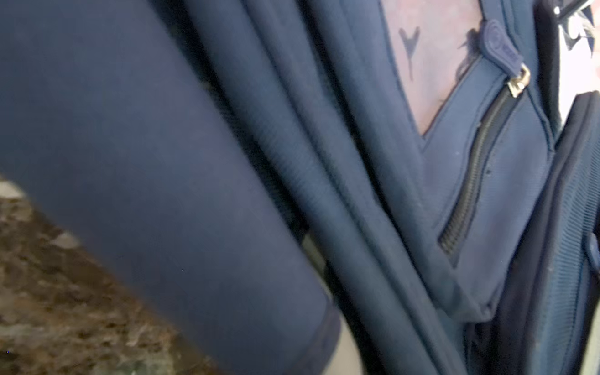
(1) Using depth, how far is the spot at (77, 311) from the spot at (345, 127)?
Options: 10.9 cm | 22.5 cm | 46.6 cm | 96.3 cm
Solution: 10.9 cm
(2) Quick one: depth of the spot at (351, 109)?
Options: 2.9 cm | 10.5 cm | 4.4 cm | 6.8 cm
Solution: 6.8 cm
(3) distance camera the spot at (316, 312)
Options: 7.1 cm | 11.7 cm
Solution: 7.1 cm
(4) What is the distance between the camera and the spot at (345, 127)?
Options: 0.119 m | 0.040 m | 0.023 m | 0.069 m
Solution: 0.069 m
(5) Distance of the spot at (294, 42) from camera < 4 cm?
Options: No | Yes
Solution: No
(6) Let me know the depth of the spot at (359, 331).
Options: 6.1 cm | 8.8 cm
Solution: 8.8 cm
